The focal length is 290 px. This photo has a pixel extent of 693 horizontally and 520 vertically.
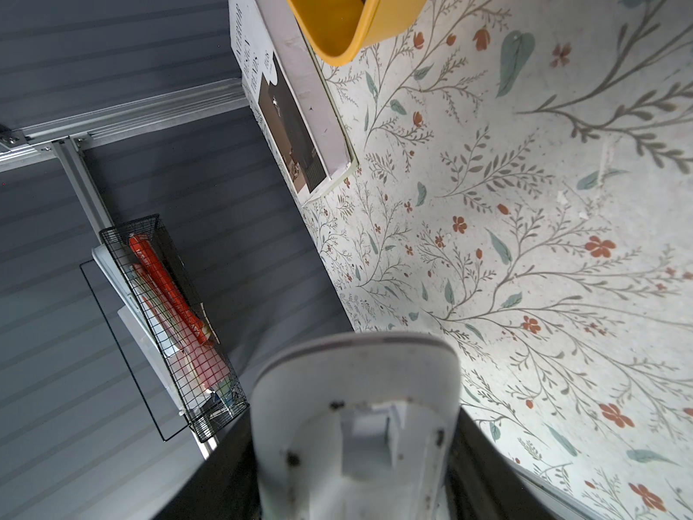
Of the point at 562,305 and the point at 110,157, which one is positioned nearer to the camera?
the point at 562,305

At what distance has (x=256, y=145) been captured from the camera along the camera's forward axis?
70.9 cm

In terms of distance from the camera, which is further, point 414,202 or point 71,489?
point 71,489

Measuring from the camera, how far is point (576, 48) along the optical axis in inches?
5.53

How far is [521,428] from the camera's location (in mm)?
301

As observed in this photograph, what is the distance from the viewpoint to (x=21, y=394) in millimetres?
550

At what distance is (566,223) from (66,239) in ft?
2.620

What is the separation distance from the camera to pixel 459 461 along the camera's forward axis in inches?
3.09

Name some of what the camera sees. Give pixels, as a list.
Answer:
- white mouse [354,423]

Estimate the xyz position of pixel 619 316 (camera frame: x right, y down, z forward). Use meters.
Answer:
(0.169, 0.032, 0.174)

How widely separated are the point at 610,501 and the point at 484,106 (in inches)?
12.43

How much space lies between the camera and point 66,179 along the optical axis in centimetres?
59.5

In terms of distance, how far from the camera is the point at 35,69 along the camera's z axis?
1.503 feet

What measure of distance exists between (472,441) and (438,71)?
228 millimetres

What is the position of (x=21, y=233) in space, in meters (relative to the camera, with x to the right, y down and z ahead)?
(-0.611, -0.047, 0.568)

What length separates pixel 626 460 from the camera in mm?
210

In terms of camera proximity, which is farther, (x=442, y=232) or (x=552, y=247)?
(x=442, y=232)

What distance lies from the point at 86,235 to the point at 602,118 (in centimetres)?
79.1
